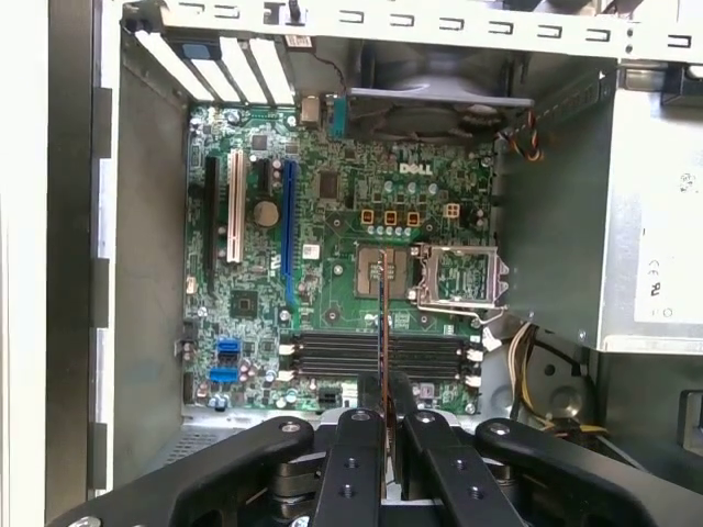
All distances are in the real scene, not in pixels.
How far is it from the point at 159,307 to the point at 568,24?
11.69 inches

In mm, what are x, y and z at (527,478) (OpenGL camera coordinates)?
(42, -50, -102)

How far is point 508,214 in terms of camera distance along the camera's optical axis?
0.343m

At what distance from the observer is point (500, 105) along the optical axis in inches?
8.28

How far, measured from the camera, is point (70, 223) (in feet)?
0.627

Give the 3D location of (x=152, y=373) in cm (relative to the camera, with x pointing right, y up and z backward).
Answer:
(-14.0, -7.4, -30.2)

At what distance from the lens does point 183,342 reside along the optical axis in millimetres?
346

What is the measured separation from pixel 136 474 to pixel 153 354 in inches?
3.10

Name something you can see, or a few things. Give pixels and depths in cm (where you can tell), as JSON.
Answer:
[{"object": "motherboard", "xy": [330, 221], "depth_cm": 35.1}, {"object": "ram", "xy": [382, 320]}]

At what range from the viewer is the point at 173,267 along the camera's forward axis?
332 millimetres

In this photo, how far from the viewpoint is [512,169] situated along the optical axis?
0.336 m

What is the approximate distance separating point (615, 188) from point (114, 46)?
245 mm

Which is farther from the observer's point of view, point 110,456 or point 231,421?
point 231,421

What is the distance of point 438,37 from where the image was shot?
190 millimetres

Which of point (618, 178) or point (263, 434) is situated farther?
point (618, 178)

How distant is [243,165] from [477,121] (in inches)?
7.04

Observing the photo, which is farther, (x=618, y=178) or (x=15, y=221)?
(x=15, y=221)

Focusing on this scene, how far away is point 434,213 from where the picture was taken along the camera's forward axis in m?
0.353
